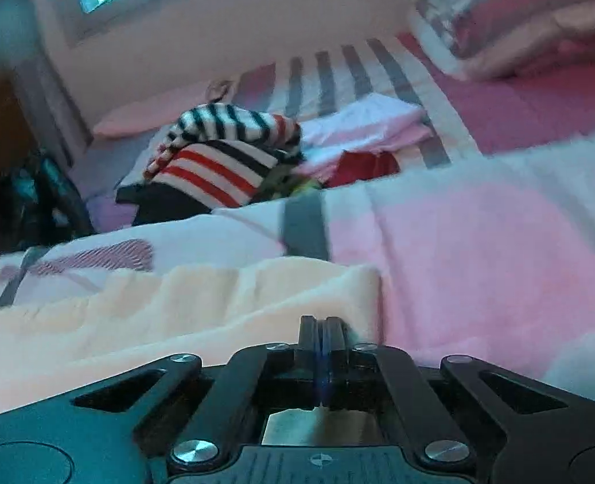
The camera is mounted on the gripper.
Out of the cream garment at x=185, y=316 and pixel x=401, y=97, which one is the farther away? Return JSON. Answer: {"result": "pixel x=401, y=97"}
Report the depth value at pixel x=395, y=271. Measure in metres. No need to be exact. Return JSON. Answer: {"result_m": 0.20}
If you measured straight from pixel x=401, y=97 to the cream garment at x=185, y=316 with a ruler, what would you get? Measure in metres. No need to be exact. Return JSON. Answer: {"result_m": 0.92}
